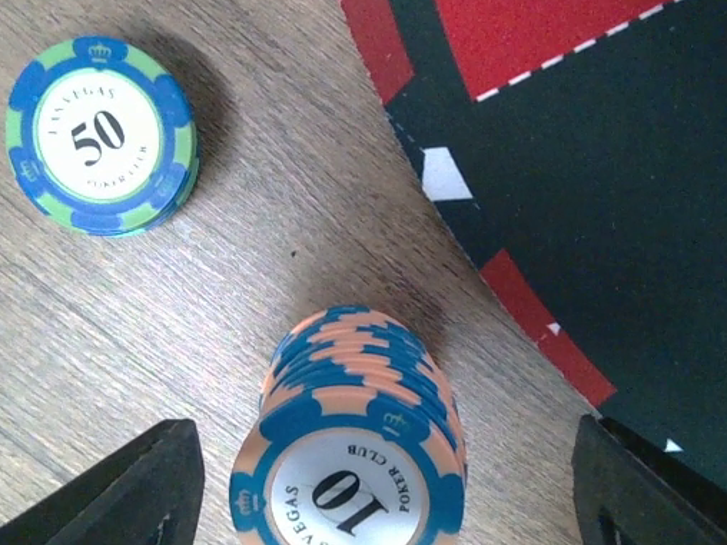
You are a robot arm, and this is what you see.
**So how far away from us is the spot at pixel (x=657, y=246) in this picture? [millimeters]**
roughly 123 mm

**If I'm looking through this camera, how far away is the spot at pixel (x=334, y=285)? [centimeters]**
roughly 13.3 cm

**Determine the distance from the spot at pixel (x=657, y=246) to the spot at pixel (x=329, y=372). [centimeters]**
roughly 8.0 cm

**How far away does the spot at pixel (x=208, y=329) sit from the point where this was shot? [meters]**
roughly 0.138 m

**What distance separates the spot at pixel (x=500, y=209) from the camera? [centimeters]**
roughly 12.4 cm

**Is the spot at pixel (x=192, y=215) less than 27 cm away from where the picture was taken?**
yes

